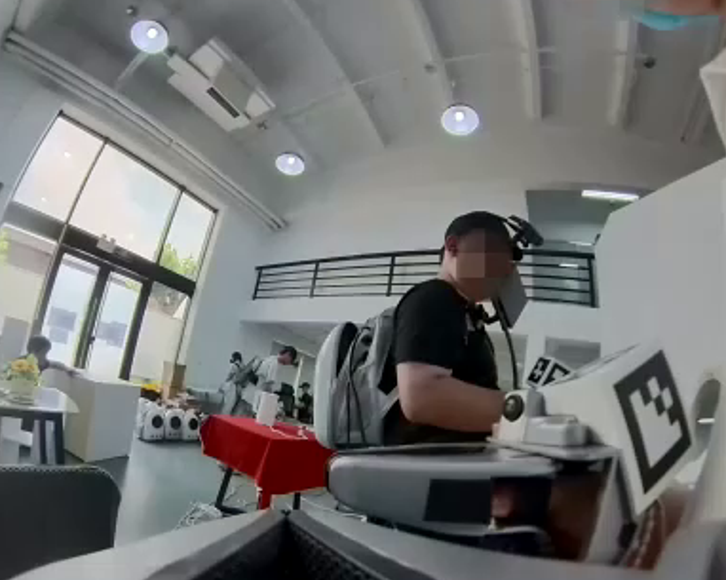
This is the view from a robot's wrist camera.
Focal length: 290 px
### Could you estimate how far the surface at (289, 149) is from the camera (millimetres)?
It's about 6004 millimetres away.

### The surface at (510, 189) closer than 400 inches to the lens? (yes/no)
Yes.

